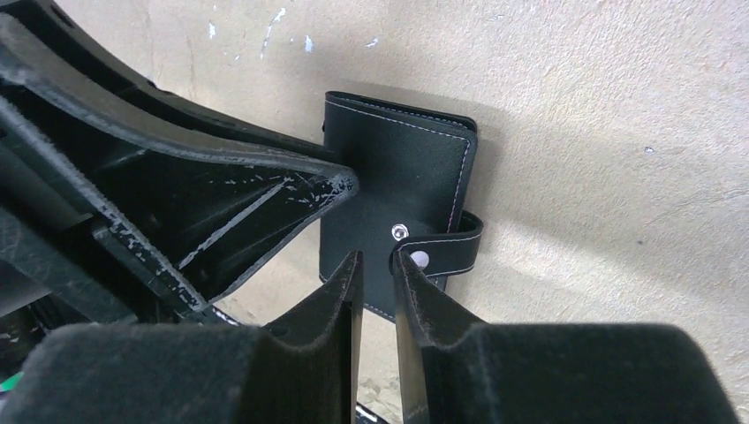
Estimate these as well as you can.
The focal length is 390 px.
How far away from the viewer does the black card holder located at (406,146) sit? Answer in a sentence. I'd estimate 6.4 in.
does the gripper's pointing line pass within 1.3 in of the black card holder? Yes
